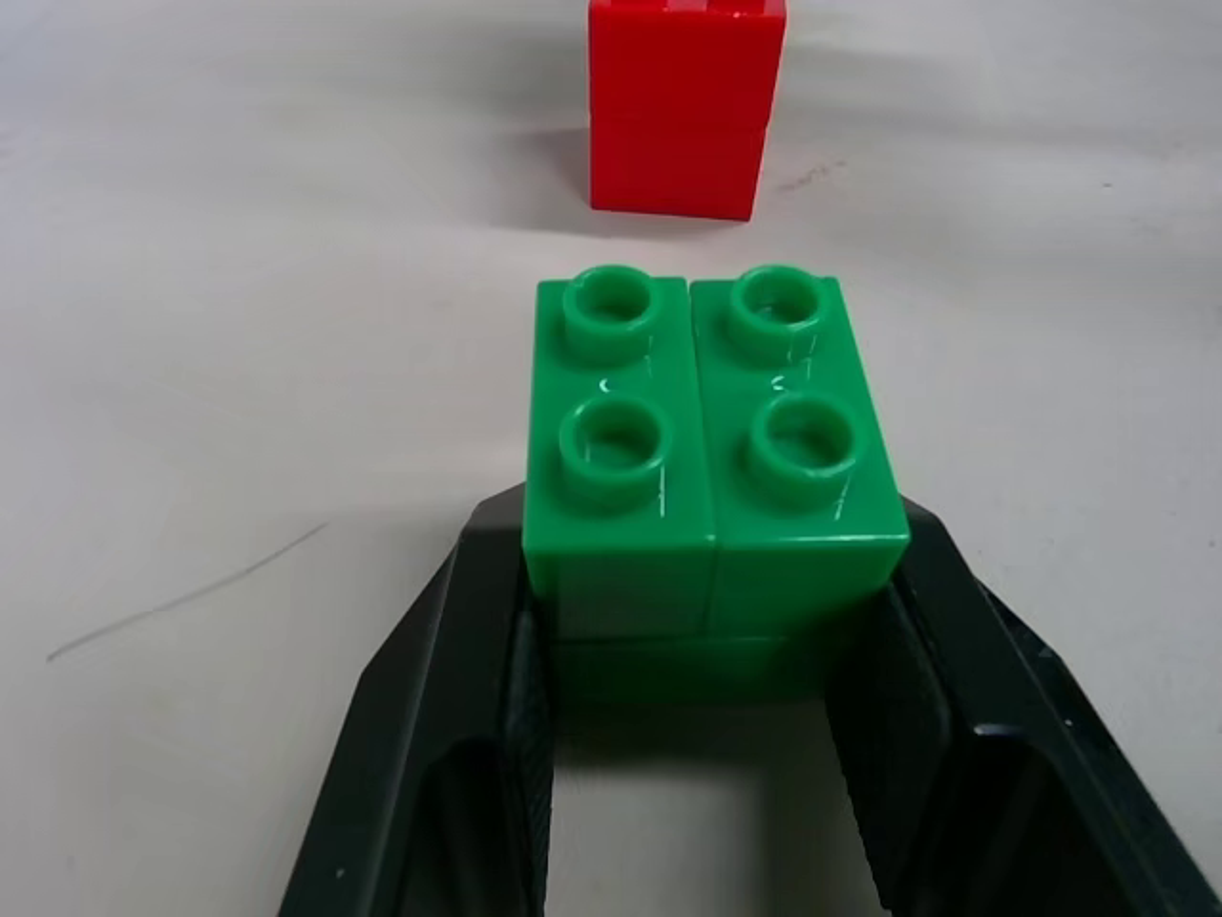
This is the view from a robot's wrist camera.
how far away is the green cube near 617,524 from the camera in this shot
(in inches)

2.6 in from the camera.

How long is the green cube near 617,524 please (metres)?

Maybe 0.038 m.

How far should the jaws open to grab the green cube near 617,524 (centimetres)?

The green cube near 617,524: about 1.6 cm.

